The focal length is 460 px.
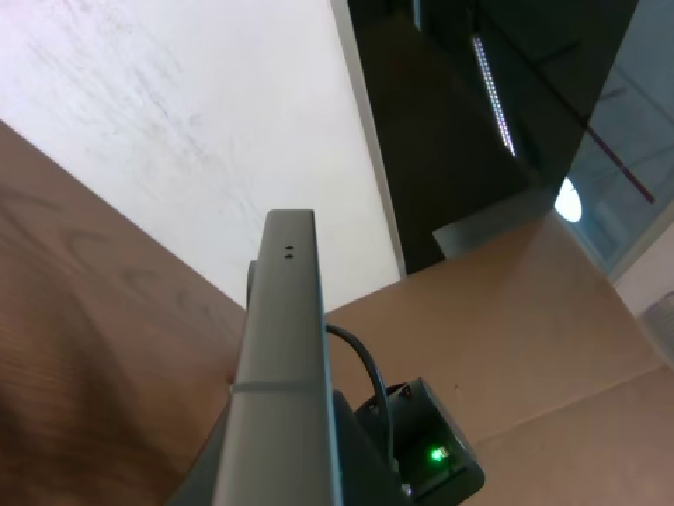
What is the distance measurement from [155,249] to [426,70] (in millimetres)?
467

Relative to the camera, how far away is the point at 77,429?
36.5 cm

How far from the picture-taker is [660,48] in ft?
5.843

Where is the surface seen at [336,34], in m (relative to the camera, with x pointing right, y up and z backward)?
(-0.002, 0.246, -0.514)

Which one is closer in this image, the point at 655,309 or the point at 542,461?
the point at 542,461

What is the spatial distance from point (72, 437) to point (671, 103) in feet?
7.482

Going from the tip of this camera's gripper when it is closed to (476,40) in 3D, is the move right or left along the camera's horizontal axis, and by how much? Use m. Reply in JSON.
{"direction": "right", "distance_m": 0.192}

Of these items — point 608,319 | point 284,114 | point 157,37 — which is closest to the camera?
point 157,37

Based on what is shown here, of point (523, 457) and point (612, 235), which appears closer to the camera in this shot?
point (523, 457)

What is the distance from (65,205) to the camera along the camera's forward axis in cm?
48.5

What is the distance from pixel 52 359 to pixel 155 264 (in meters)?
0.293

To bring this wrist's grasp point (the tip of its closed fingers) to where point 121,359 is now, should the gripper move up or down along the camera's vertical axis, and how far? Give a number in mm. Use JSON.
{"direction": "down", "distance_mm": 80}

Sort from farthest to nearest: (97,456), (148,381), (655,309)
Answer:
(655,309)
(148,381)
(97,456)

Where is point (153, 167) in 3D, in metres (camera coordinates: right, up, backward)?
(-0.238, 0.110, -0.573)

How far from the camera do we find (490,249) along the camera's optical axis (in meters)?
1.188

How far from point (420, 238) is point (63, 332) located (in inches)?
30.84

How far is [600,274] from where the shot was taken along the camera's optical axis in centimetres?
107.4

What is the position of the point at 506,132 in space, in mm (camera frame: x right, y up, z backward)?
(298, 213, -832)

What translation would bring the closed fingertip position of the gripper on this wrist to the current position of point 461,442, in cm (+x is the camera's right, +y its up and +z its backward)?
(7.9, -7.3, -16.9)

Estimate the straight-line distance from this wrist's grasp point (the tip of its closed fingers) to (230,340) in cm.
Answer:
78.4

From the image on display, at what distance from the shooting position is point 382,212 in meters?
0.893

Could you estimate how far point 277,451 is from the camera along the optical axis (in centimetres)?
6.2

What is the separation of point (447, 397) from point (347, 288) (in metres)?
0.331

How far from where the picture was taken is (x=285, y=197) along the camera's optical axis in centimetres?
73.0

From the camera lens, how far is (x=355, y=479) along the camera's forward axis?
6.2 centimetres

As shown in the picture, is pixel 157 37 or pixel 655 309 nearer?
pixel 157 37

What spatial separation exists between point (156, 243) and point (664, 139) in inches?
85.94
